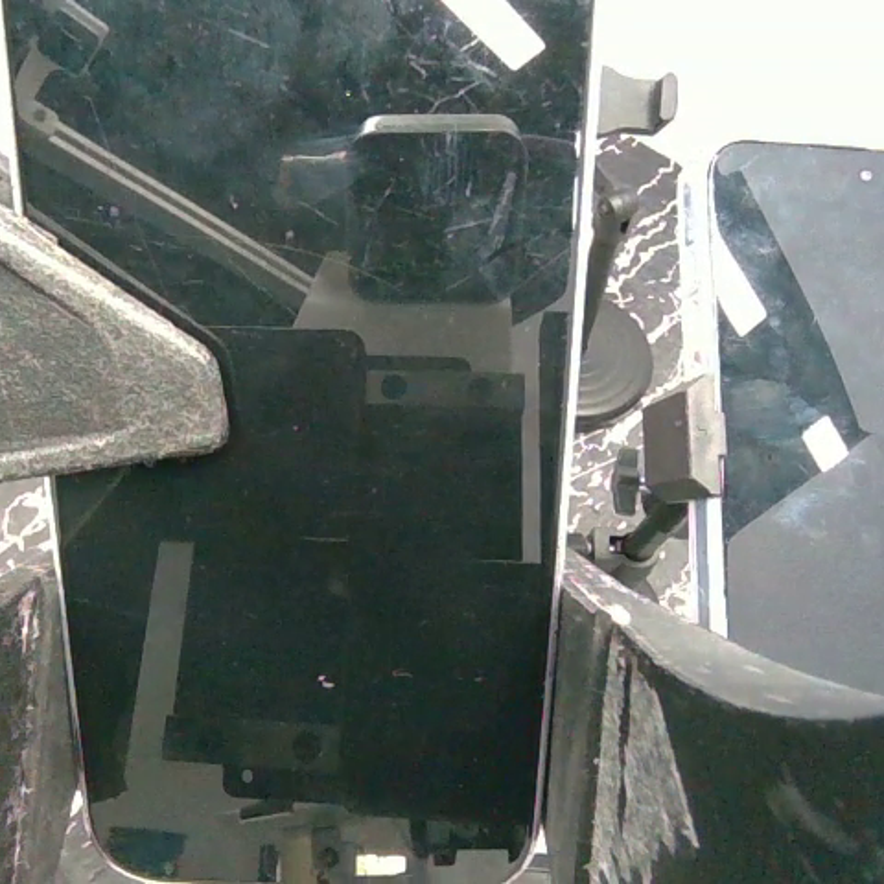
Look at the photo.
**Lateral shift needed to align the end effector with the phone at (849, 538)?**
0.122 m right

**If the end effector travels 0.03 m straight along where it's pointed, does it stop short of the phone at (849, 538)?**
No

